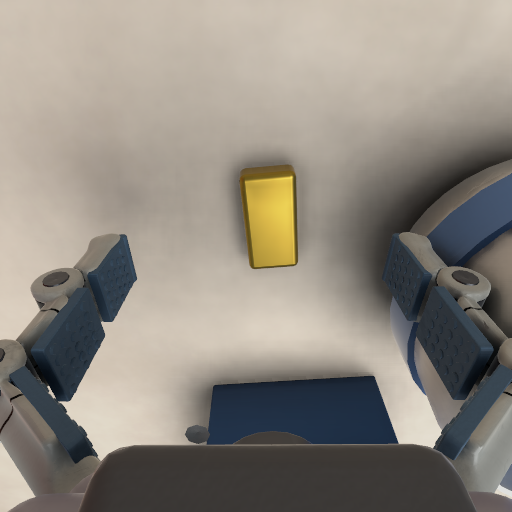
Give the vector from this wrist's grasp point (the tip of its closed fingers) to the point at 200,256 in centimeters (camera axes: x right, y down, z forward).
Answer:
(-3.3, 0.1, 4.7)

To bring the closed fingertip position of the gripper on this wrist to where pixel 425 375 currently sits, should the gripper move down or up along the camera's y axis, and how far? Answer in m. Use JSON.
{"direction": "down", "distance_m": 0.049}

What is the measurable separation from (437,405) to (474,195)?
0.083 m

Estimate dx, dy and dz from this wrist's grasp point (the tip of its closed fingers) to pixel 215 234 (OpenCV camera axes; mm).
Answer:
(-23, -11, 39)

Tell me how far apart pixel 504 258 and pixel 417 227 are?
0.189 feet

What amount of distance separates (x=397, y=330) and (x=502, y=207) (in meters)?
0.069

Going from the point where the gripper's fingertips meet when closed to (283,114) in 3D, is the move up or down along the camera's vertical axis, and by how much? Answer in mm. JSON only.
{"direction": "up", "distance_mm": 62}

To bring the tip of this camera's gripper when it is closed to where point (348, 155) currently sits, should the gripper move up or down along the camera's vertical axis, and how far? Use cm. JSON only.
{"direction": "up", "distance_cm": 4.7}

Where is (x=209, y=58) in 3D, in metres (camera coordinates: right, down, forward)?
(-0.019, -0.080, 0.134)

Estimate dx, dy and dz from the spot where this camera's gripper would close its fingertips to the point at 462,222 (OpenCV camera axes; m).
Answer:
(0.078, -0.013, -0.012)

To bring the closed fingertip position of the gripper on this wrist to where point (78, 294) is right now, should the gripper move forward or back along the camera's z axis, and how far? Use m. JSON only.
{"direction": "back", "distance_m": 0.038}

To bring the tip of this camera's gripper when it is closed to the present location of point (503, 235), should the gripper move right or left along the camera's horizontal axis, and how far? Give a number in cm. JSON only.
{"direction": "right", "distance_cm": 8.4}

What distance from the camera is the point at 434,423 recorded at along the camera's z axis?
28.0 centimetres

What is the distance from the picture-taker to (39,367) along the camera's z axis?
8.7 cm

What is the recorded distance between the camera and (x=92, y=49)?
132mm

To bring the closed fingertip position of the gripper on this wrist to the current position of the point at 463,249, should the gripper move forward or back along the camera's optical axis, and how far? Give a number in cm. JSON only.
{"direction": "back", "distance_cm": 1.8}

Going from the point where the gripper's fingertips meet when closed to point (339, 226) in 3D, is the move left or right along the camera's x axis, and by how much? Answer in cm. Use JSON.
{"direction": "right", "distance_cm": 4.3}

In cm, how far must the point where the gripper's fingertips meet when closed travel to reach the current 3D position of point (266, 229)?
2.5

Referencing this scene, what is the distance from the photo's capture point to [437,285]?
4.33 inches

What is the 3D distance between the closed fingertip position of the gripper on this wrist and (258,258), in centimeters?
3.1
